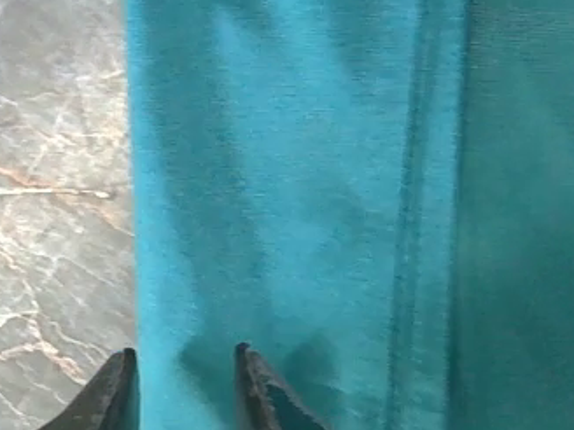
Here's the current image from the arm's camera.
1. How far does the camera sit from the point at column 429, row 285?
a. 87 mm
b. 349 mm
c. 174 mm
c
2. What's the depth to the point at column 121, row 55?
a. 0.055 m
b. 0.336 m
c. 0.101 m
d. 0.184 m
d
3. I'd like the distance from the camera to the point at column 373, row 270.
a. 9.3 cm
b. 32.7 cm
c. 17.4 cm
c
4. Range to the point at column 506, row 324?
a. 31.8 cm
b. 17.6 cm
b
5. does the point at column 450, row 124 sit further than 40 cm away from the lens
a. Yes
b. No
b
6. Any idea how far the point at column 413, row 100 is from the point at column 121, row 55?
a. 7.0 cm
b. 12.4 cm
a
